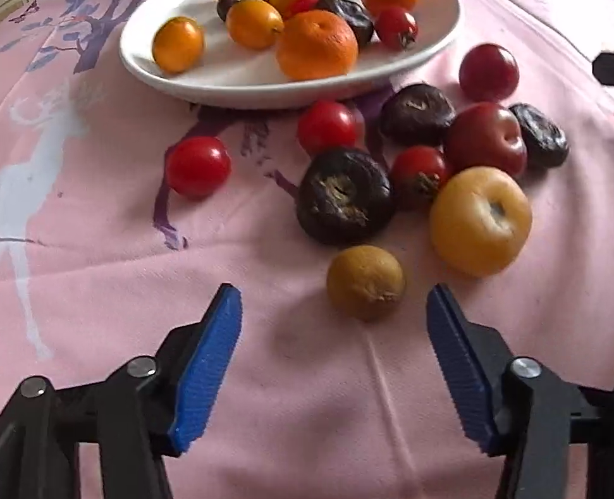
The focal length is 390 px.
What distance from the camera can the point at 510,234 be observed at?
12.9 centimetres

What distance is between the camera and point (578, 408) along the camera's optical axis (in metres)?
0.065

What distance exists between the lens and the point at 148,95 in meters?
0.239

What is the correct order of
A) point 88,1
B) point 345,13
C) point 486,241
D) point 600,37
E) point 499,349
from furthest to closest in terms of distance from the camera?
point 88,1
point 600,37
point 345,13
point 486,241
point 499,349

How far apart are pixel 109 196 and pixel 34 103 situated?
0.163 meters

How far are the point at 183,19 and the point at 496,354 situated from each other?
0.838 feet

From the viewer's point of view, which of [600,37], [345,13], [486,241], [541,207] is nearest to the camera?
[486,241]

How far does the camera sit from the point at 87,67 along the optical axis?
0.277m

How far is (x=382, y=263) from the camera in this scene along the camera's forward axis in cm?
13.5

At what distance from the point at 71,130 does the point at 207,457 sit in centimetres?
22.6

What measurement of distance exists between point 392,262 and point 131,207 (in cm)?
13.5

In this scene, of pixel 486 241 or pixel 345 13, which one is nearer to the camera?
pixel 486 241

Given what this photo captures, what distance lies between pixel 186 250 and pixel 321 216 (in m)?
0.064

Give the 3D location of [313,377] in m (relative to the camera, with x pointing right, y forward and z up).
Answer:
(0.002, 0.137, -0.047)

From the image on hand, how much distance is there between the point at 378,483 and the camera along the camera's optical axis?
0.362 ft

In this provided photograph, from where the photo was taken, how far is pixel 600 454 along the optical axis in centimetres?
5.6

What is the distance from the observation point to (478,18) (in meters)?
0.277

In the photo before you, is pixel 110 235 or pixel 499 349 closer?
pixel 499 349

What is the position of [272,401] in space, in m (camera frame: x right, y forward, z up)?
(-0.013, 0.133, -0.055)

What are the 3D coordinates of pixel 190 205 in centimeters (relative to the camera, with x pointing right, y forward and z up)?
(-5.7, 18.5, 2.0)

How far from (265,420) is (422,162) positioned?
12.0cm

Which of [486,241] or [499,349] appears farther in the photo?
[486,241]

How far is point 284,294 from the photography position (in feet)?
0.514
